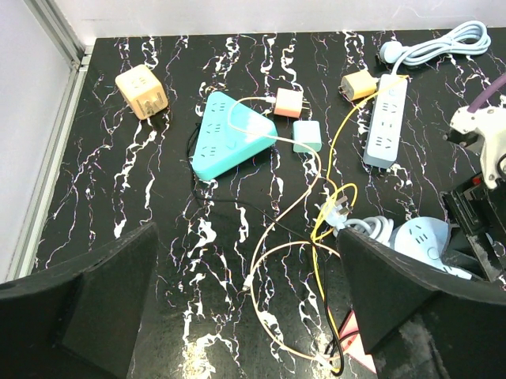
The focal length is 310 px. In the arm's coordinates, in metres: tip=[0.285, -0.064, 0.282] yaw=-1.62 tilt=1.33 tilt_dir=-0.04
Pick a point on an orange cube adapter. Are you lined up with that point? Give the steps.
Orange cube adapter: at (141, 91)
Spot straight below the gripper: (253, 302)
Offset right in the picture ~ -0.178 m
Offset up in the picture ~ 0.301 m
Picture right, in the arm's axes = (cos(yaw), sin(yaw)) = (cos(-1.62), sin(-1.62)) = (-0.049, -0.999)
Picture up, in the arm's axes = (-sin(yaw), cos(yaw)) = (0.999, -0.049)
Move = offset right * picture right + offset up * picture up = -0.178 * (-0.049, -0.999) + 0.301 * (0.999, -0.049) = (0.309, 0.163) m
New position = tip + move = (0.285, -0.064) + (0.309, 0.163) = (0.594, 0.099) m
Distance to move = sqrt(0.309**2 + 0.163**2) = 0.349 m
Lined up (within 0.02 m)? 0.349 >= 0.02, so no
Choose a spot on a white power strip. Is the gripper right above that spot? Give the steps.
White power strip: at (386, 122)
Spot straight below the gripper: (253, 302)
Offset right in the picture ~ 0.203 m
Offset up in the picture ~ 0.264 m
Picture right, in the arm's axes = (cos(yaw), sin(yaw)) = (cos(-1.62), sin(-1.62)) = (-0.049, -0.999)
Picture up, in the arm's axes = (-sin(yaw), cos(yaw)) = (0.999, -0.049)
Move = offset right * picture right + offset up * picture up = 0.203 * (-0.049, -0.999) + 0.264 * (0.999, -0.049) = (0.254, -0.216) m
New position = tip + move = (0.285, -0.064) + (0.254, -0.216) = (0.539, -0.280) m
Distance to move = sqrt(0.254**2 + (-0.216)**2) = 0.333 m
Lined up (within 0.02 m)? 0.333 >= 0.02, so no
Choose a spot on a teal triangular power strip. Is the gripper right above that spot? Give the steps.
Teal triangular power strip: at (229, 134)
Spot straight below the gripper: (253, 302)
Offset right in the picture ~ -0.038 m
Offset up in the picture ~ 0.230 m
Picture right, in the arm's axes = (cos(yaw), sin(yaw)) = (cos(-1.62), sin(-1.62)) = (-0.049, -0.999)
Picture up, in the arm's axes = (-sin(yaw), cos(yaw)) = (0.999, -0.049)
Move = offset right * picture right + offset up * picture up = -0.038 * (-0.049, -0.999) + 0.230 * (0.999, -0.049) = (0.232, 0.027) m
New position = tip + move = (0.285, -0.064) + (0.232, 0.027) = (0.517, -0.037) m
Distance to move = sqrt(0.232**2 + 0.027**2) = 0.234 m
Lined up (within 0.02 m)? 0.234 >= 0.02, so no
